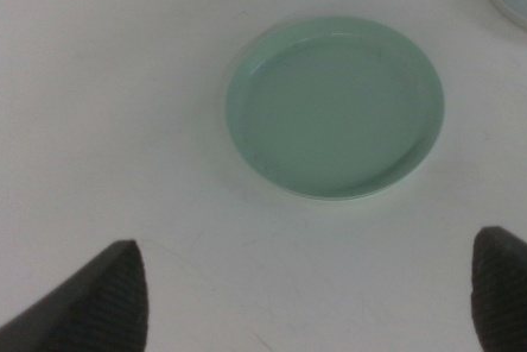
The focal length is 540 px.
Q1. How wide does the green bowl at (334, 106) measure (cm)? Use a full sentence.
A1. The width across the green bowl at (334, 106) works out to 18.8 centimetres.

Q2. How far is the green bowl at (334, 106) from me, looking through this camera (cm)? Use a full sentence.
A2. The scene depth at the green bowl at (334, 106) is 48.3 centimetres.

